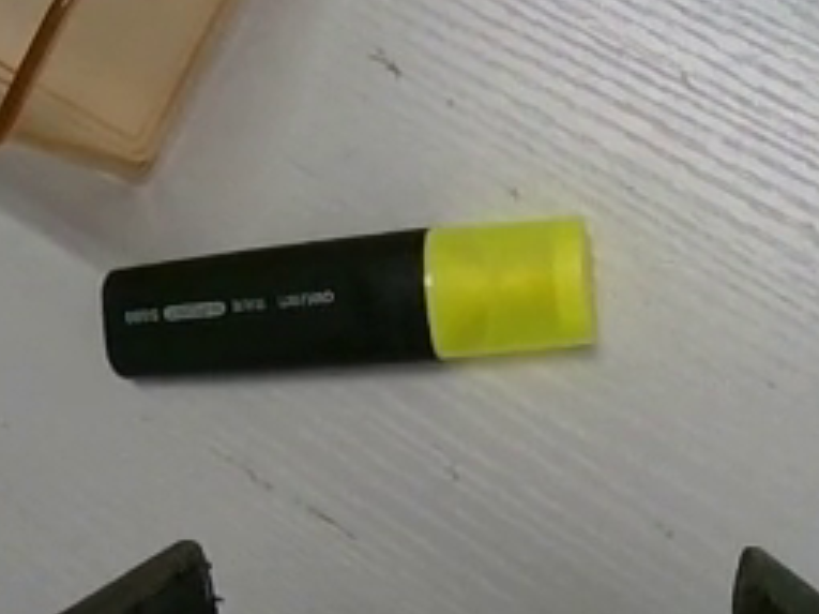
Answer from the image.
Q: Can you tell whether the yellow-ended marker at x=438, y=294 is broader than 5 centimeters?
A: No
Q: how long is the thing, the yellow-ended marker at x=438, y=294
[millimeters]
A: Estimated 106 millimeters.
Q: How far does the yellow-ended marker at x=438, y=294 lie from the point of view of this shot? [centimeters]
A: 25.3 centimeters or so.
